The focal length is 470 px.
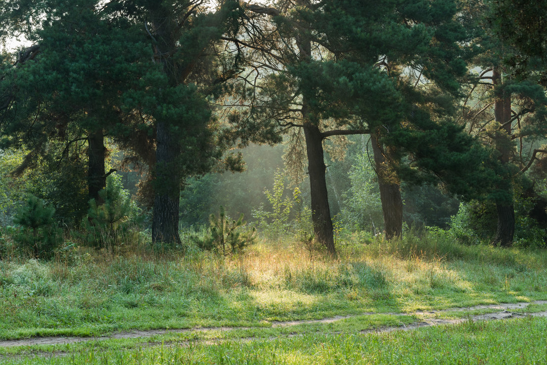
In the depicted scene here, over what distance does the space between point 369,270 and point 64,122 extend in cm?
1323

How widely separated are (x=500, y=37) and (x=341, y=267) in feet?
21.1

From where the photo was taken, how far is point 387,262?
12904 millimetres

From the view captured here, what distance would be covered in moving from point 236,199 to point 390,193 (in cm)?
3161

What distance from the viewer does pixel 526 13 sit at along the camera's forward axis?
20.3 feet

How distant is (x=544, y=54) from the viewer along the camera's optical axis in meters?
6.43

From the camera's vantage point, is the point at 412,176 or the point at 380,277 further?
the point at 412,176

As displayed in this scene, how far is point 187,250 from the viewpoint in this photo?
13114 mm

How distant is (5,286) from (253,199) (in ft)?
141

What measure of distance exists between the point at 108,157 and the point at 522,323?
22.1m

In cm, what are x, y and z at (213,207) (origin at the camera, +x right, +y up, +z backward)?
(-622, -262, -4830)

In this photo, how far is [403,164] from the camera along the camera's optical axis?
14.4 meters

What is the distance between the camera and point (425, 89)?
19039 millimetres

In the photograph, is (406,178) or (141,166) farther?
(141,166)

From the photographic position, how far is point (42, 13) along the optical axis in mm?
15362

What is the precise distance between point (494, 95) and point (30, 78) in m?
18.5

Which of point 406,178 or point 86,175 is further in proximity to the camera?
point 86,175

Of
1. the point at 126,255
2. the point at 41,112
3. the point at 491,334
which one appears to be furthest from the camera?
the point at 41,112

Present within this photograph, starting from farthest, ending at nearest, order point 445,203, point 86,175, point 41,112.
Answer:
point 445,203 > point 86,175 > point 41,112

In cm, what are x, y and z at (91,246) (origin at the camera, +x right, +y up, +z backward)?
(-461, -162, -1188)

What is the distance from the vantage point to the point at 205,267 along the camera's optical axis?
10568 millimetres

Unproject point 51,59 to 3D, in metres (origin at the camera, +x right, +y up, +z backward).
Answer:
(-6.26, 3.46, -13.34)

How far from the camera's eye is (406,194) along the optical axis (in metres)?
42.1
